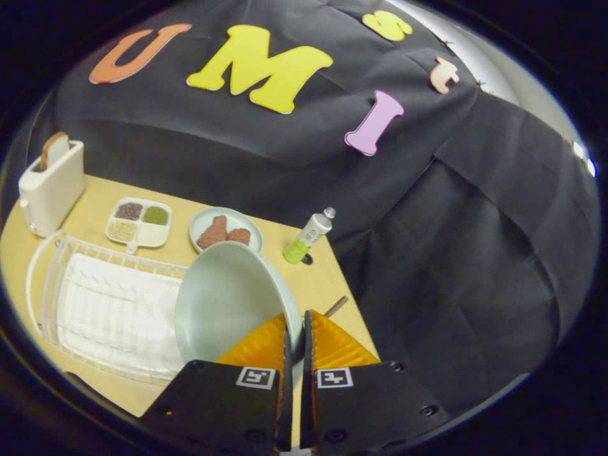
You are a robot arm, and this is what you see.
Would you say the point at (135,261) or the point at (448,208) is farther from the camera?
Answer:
the point at (448,208)
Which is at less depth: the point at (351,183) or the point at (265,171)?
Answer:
the point at (265,171)
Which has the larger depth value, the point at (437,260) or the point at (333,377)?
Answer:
the point at (437,260)
